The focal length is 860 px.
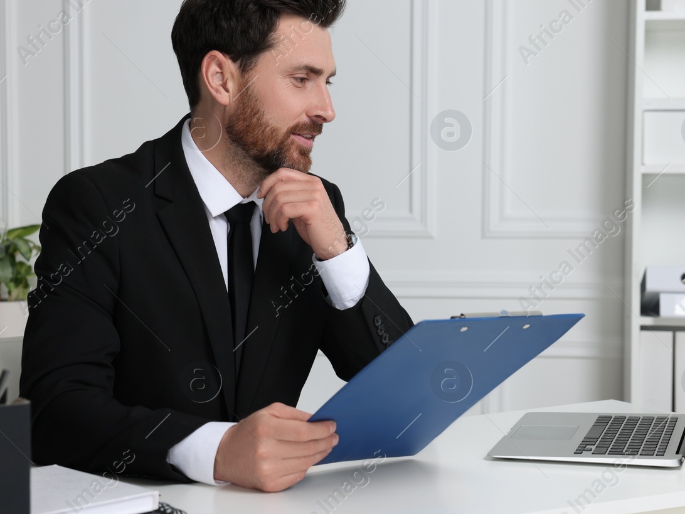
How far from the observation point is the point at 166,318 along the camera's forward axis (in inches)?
57.5

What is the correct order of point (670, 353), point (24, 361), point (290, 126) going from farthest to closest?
1. point (670, 353)
2. point (290, 126)
3. point (24, 361)

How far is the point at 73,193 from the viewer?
150 cm

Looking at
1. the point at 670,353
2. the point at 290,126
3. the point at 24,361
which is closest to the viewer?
the point at 24,361

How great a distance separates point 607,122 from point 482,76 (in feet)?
1.46

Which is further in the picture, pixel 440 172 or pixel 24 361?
pixel 440 172

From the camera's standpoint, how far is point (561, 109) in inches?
114

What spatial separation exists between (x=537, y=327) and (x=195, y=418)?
457 millimetres

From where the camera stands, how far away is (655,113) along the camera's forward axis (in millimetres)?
2620

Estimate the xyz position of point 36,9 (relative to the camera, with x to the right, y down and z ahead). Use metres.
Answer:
(-1.06, -0.86, 2.95)

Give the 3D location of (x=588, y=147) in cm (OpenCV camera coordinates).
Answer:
(82, -37, 289)

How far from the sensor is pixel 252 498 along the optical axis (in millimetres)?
1010

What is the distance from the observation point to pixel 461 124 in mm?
2922

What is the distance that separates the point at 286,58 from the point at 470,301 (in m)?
1.49

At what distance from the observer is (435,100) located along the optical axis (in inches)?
115

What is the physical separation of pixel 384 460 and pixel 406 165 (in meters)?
1.81

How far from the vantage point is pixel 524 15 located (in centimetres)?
289

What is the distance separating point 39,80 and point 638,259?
208 cm

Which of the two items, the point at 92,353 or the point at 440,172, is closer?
the point at 92,353

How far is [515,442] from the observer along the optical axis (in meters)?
1.30

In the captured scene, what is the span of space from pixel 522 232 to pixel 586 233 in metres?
0.21

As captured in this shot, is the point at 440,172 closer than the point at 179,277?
No

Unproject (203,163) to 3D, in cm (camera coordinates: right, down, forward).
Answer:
(-26, -17, 159)
